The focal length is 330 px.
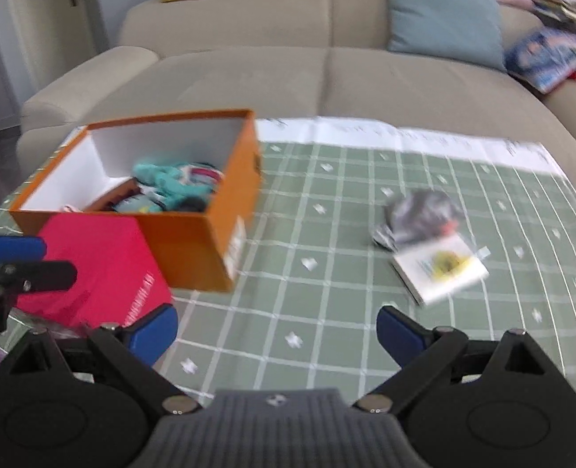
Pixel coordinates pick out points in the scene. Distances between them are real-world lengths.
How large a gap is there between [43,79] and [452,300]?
2.841 m

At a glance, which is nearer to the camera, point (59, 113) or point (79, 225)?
point (79, 225)

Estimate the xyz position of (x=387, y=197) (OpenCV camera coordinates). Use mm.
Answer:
(138, -50, 442)

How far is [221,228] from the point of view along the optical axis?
0.992 feet

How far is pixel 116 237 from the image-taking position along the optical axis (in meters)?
0.250

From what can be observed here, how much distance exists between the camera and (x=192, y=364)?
0.938 feet

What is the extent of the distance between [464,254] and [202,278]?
287mm

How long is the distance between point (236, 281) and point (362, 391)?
0.575 feet

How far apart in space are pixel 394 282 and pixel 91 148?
0.486 metres

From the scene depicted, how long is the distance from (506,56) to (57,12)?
301.1 cm

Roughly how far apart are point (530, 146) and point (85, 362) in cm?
76.5

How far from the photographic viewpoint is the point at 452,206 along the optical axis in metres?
0.343

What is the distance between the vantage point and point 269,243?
394 mm

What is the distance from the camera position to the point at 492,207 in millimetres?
417

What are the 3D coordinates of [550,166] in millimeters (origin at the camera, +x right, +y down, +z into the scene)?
(516, -130, 489)

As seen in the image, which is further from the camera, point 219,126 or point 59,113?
point 59,113

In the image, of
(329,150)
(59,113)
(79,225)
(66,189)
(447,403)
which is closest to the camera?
(447,403)

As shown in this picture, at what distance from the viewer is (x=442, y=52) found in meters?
0.881

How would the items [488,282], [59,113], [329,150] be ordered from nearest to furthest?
[488,282] < [329,150] < [59,113]

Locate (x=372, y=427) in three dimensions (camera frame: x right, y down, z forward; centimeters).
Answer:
(1.5, 3.4, 5.0)

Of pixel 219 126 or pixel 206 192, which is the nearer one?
pixel 206 192

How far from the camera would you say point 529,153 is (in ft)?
1.705

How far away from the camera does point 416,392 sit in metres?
0.063
